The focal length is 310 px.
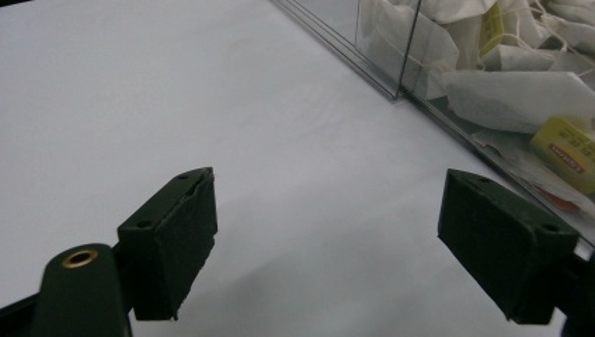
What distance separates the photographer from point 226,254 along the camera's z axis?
0.406 ft

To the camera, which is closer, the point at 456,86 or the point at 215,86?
the point at 456,86

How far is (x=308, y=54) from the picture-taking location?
210 mm

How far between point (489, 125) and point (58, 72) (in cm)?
26.9

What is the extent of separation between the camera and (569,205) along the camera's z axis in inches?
4.65

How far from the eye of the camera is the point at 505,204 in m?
0.071

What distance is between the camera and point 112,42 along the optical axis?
23.5cm

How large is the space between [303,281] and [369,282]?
0.025m

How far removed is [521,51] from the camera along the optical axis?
11.2 centimetres

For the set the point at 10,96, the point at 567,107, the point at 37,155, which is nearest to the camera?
the point at 567,107

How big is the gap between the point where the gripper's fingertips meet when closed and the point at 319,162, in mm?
39

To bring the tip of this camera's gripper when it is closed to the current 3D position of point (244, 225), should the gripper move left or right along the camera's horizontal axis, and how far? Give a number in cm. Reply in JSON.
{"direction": "left", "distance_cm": 3.2}

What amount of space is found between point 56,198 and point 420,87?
0.189 m

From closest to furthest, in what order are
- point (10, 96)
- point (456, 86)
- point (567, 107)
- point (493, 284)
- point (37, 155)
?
1. point (493, 284)
2. point (567, 107)
3. point (456, 86)
4. point (37, 155)
5. point (10, 96)

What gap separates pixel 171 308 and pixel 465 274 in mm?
103

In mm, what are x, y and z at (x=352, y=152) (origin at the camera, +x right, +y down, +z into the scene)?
(28, -8, 154)

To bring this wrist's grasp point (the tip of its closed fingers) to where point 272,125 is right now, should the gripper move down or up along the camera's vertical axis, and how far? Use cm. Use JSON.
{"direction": "up", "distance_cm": 3.1}

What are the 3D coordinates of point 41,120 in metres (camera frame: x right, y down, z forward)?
(-0.154, -0.029, 0.182)

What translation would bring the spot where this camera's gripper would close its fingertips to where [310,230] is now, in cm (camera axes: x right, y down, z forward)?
(-0.4, 1.9, 1.5)

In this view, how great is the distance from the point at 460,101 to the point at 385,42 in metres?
0.050

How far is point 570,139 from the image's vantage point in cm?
10.8

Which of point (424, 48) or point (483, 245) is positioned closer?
point (483, 245)

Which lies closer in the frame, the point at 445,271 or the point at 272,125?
the point at 445,271

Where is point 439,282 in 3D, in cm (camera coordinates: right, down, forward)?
(5.3, 4.2, 11.2)

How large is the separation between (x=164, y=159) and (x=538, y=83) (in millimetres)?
163

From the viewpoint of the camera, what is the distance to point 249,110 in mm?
177

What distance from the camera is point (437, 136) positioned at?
158mm
